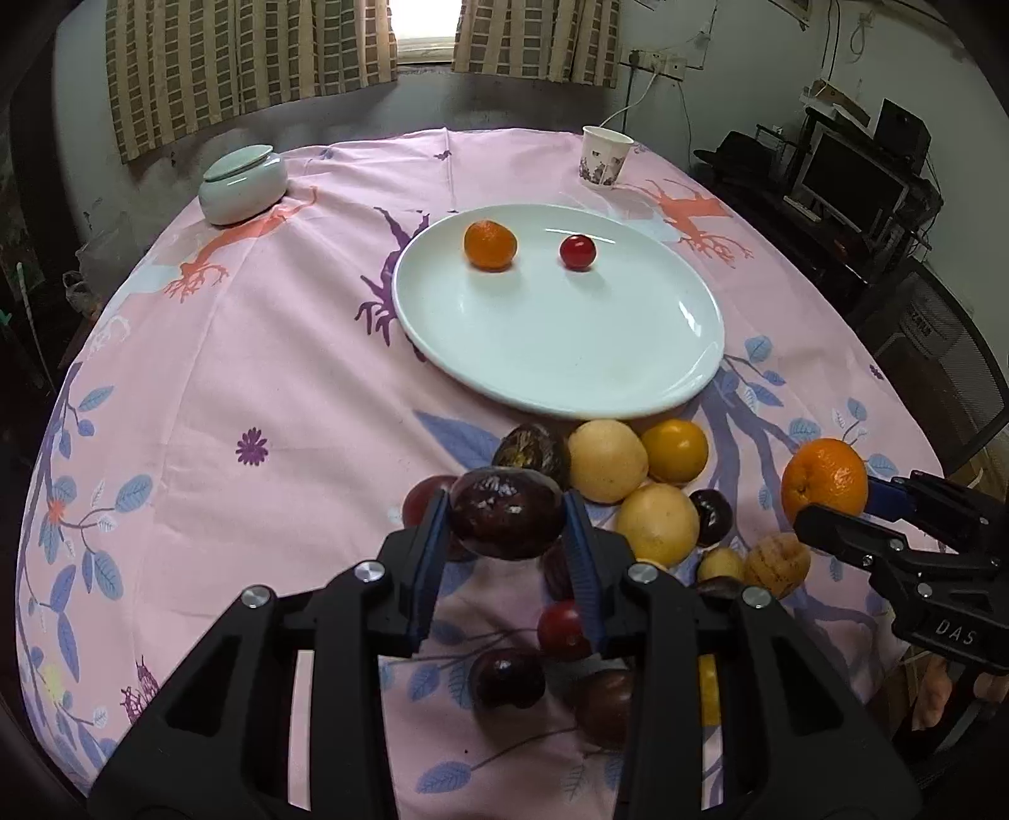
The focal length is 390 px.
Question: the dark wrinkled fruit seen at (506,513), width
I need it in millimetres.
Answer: Looks like 32 millimetres.

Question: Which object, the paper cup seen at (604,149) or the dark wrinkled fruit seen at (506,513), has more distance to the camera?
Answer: The paper cup, it's more distant.

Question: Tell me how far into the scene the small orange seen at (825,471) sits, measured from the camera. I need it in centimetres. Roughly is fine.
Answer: About 12 centimetres.

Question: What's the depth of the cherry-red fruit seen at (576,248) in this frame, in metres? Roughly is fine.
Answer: Looks like 0.31 metres.

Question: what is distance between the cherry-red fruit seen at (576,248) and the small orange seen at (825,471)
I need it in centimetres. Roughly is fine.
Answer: It's about 26 centimetres.

